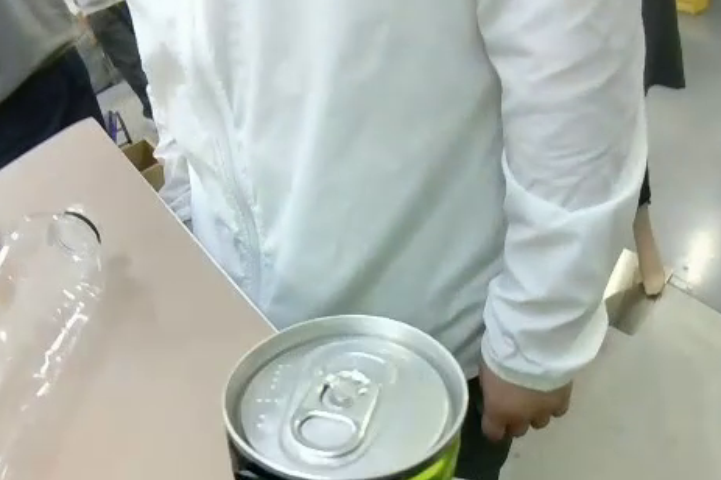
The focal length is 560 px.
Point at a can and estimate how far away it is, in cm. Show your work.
Pixel: (344, 407)
Edge pixels: (235, 474), (452, 474)
Apparent span = 452 - 235 = 217 px
Real span ≈ 4.4 cm
Depth = focal length × real span / apparent span = 560 × 4.4 / 217 = 11.4 cm
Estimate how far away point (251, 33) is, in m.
0.303
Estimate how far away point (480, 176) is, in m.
0.352
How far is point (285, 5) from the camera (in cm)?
28.5
